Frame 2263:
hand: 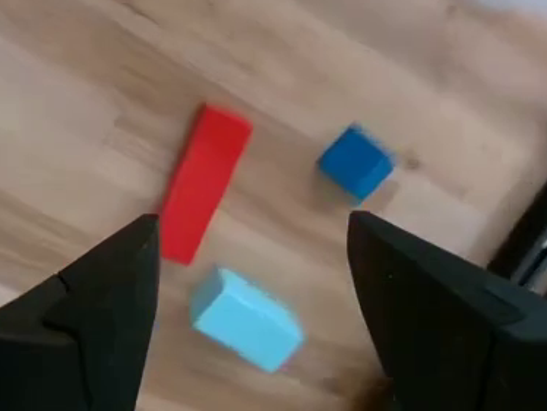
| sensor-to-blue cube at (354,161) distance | 273 millimeters |
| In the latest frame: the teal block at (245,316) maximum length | 68 millimeters |
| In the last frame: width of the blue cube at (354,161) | 38 millimeters |
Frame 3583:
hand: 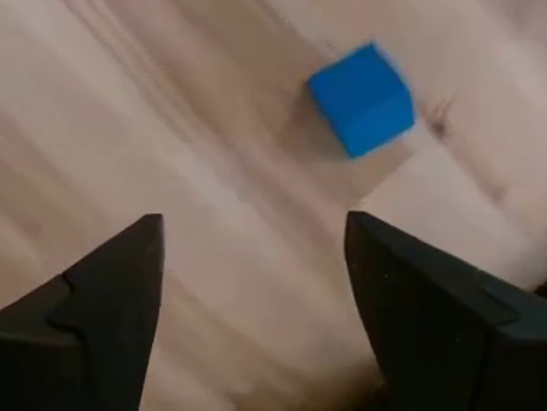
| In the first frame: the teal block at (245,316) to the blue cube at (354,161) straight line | 108 millimeters |
